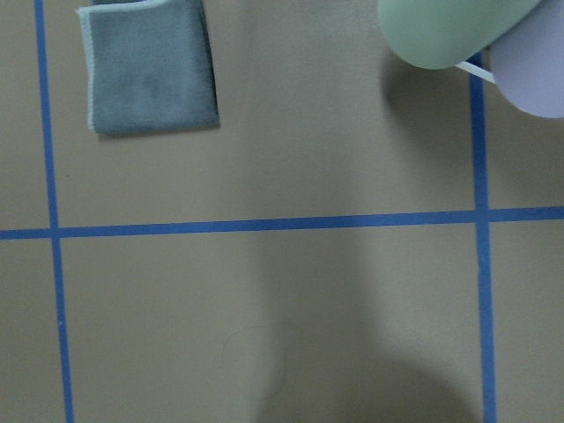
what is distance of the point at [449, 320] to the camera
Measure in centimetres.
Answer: It's about 33.5cm away.
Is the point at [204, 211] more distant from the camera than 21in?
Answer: no
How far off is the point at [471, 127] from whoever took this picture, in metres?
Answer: The depth is 0.324m.
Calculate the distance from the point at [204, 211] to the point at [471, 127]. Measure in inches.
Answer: 9.4in or so.
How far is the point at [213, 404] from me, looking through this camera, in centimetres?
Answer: I'd say 38.6cm.
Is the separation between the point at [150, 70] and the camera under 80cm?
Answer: yes
